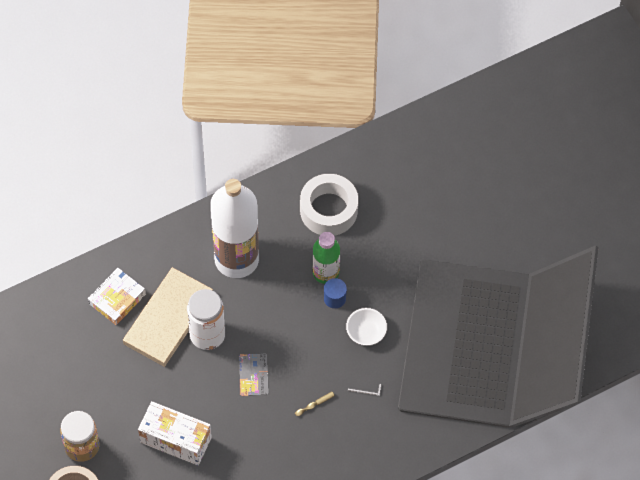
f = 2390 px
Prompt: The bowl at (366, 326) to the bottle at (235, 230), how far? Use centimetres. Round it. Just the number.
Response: 34

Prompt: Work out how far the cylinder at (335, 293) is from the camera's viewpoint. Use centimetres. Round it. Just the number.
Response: 466

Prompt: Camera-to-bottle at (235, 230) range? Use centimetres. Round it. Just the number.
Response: 453

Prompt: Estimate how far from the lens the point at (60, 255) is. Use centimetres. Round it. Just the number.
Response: 576

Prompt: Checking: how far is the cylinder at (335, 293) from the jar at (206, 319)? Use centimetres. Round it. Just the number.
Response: 28

